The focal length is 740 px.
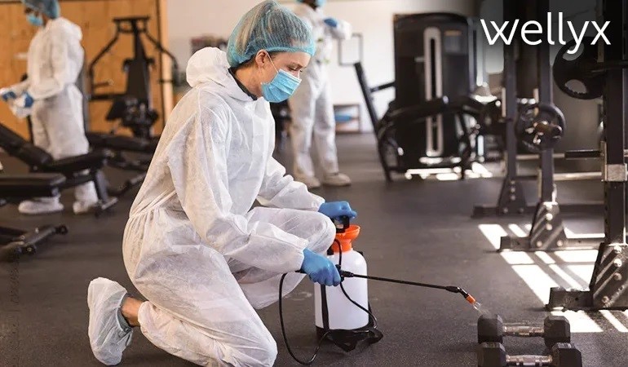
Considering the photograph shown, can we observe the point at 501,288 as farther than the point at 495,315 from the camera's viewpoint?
Yes

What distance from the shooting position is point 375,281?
3381 mm

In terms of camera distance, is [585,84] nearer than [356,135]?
Yes

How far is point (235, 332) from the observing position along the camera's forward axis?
2174 mm

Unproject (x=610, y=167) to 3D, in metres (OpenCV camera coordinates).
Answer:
(1.09, -0.06, 2.74)

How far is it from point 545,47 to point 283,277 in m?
2.08

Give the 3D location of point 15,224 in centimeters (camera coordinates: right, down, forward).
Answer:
(-211, 29, 526)

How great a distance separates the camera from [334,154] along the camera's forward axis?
21.0 ft

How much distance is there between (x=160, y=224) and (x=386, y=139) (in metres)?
4.55

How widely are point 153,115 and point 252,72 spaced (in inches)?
235

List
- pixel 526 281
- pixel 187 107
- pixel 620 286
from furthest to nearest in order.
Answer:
pixel 526 281 > pixel 620 286 > pixel 187 107

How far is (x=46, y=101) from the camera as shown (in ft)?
17.6

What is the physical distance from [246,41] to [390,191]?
13.1ft

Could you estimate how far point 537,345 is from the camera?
245 cm

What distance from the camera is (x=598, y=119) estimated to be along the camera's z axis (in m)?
6.16

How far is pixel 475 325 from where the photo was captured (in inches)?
106

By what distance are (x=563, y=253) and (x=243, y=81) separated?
218 cm

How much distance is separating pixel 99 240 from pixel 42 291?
1123 millimetres

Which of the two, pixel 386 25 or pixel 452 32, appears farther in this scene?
pixel 386 25

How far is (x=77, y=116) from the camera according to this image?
5.48 m

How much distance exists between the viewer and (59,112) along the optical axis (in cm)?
538

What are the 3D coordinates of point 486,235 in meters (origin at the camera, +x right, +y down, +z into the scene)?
(0.99, 0.30, 4.28)

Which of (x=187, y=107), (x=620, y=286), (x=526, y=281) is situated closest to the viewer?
(x=187, y=107)
